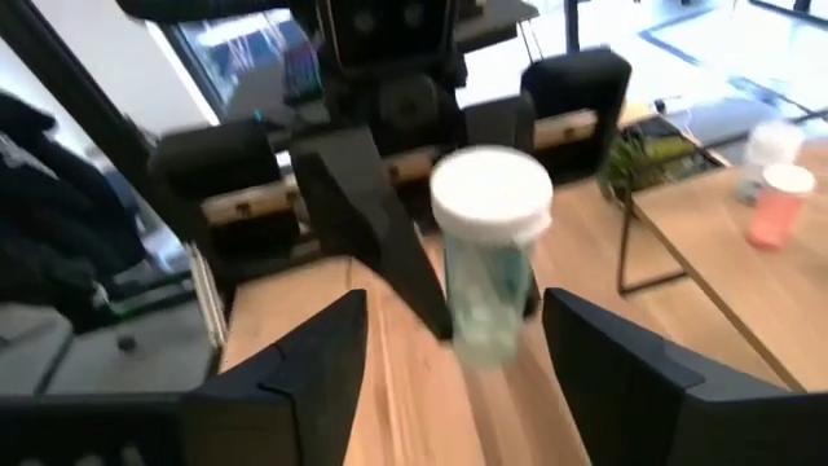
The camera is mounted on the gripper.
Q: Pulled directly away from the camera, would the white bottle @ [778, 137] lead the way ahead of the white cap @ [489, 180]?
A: yes
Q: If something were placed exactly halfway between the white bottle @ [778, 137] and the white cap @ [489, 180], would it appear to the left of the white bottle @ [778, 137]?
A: yes
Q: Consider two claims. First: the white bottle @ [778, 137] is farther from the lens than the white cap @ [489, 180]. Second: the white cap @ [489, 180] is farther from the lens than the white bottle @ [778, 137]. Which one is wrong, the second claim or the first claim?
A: the second claim
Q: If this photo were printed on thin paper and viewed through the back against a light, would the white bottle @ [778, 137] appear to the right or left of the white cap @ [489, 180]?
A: left
